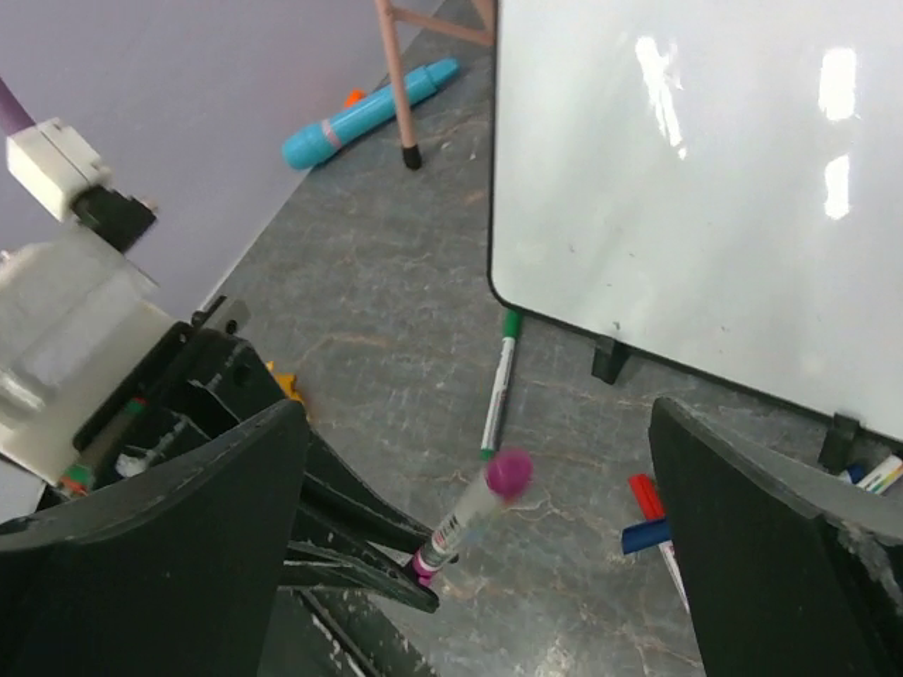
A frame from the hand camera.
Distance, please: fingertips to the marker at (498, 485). Roughly 1.9 centimetres
